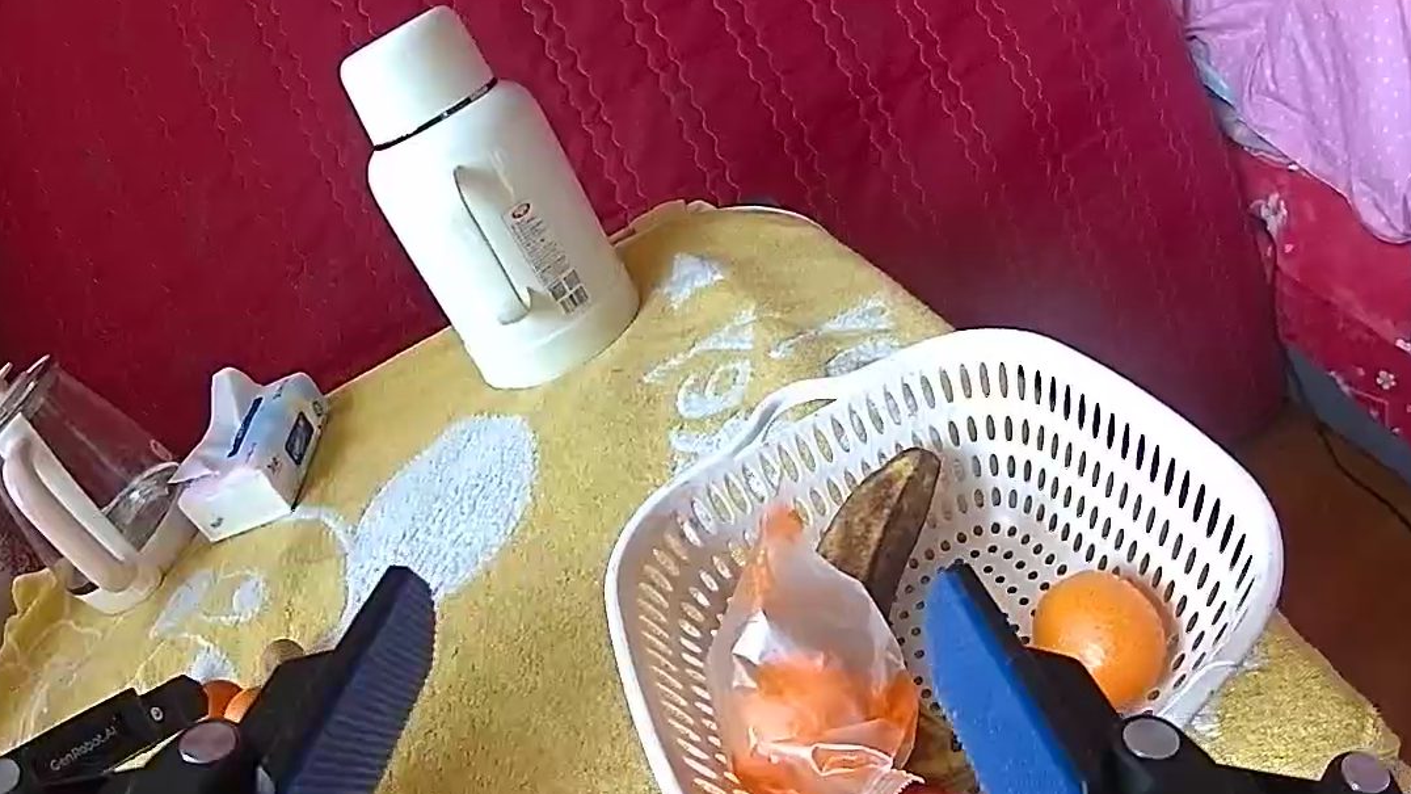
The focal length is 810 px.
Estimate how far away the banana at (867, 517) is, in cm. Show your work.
Actual span ≈ 2.8 cm
Opposite edges: (840, 507), (918, 537)
Span in pixels = sqrt((918 - 840)^2 + (537 - 507)^2) = 84 px
Depth = focal length * actual span / span in pixels = 810 * 2.8 / 84 = 27.0 cm
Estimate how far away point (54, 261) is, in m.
0.865
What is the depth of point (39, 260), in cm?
86.2
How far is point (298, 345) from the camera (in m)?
0.927
